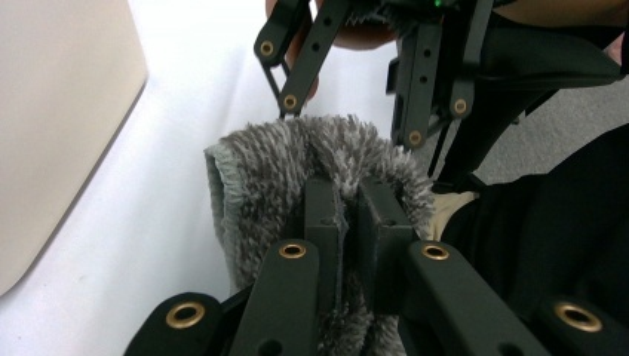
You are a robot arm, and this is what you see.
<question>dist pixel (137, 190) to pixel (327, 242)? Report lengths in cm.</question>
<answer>24.1cm.</answer>
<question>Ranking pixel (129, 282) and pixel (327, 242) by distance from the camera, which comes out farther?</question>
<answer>Pixel (129, 282).</answer>
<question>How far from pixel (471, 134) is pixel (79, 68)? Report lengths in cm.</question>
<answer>48.9cm.</answer>
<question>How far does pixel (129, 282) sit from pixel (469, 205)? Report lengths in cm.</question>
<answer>39.0cm.</answer>
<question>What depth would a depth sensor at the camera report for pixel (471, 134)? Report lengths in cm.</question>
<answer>49.6cm.</answer>
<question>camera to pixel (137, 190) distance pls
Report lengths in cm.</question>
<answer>26.4cm.</answer>
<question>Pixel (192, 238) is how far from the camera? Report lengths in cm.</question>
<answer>25.1cm.</answer>
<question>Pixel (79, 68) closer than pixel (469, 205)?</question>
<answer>Yep.</answer>
